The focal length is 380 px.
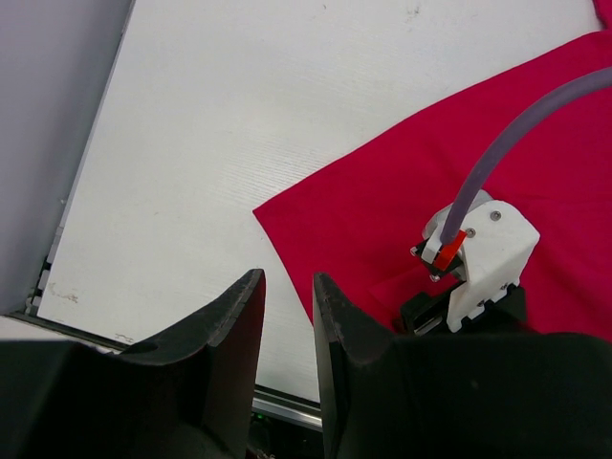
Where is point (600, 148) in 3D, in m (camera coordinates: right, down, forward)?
(0.295, -0.086, 0.365)

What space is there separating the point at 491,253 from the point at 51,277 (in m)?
0.408

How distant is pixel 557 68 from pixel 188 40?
375 mm

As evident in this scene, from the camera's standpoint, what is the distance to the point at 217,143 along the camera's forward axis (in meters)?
0.382

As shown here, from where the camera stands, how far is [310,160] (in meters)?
0.378

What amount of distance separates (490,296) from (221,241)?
0.817 ft

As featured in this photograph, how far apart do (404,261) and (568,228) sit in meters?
0.165

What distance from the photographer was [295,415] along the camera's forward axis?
37.0cm

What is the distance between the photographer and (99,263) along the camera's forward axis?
1.256ft

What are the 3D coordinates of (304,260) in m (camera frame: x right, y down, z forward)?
(0.003, 0.025, 0.373)

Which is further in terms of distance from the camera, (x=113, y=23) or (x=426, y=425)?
(x=113, y=23)

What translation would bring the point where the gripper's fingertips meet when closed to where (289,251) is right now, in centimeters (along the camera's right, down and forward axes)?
(-0.7, -0.2, 22.5)

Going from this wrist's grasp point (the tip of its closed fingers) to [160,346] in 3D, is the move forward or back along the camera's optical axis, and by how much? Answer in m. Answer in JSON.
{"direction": "back", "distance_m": 0.075}

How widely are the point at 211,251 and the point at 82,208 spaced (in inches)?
5.68

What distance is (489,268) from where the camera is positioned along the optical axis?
0.200m

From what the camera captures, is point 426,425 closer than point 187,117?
Yes

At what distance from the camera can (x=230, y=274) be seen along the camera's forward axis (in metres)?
0.377

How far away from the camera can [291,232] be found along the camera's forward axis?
37.5 centimetres

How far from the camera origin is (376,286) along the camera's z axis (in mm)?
368

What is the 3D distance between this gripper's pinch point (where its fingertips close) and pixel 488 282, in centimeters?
12.6

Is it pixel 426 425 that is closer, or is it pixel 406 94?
pixel 426 425

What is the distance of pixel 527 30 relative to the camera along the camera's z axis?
373mm

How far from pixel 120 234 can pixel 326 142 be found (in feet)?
0.758

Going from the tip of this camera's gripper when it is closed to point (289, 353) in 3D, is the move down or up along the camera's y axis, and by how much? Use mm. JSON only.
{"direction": "down", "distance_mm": 101}

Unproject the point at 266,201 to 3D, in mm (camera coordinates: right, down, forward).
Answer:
(-36, -35, 377)
